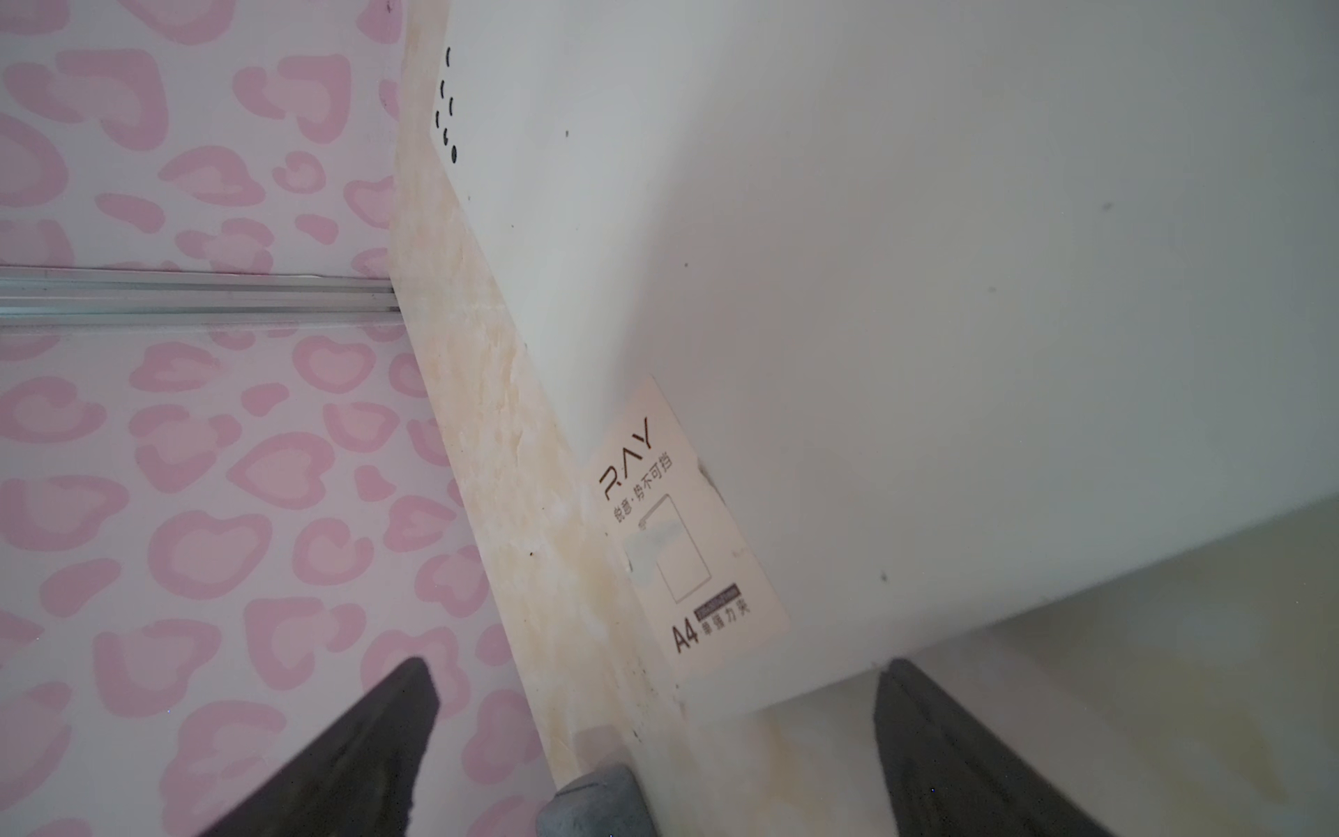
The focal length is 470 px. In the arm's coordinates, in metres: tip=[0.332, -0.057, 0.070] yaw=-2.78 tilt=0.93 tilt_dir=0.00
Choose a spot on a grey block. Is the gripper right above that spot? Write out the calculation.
Grey block: at (597, 806)
Spot straight below the gripper: (790, 602)
Offset right in the picture ~ -0.089 m
Offset up in the picture ~ -0.131 m
Picture right, in the arm's axes = (cos(yaw), sin(yaw)) = (cos(-2.78), sin(-2.78)) = (-0.935, -0.354)
Picture up, in the arm's axes = (-sin(yaw), cos(yaw)) = (0.354, -0.935)
Move = offset right * picture right + offset up * picture up = -0.089 * (-0.935, -0.354) + (-0.131) * (0.354, -0.935) = (0.037, 0.154) m
New position = tip + move = (0.332, -0.057) + (0.037, 0.154) = (0.369, 0.097) m
Length of the move = sqrt(0.037**2 + 0.154**2) = 0.158 m
Lined up (within 0.02 m)? 0.158 >= 0.02, so no
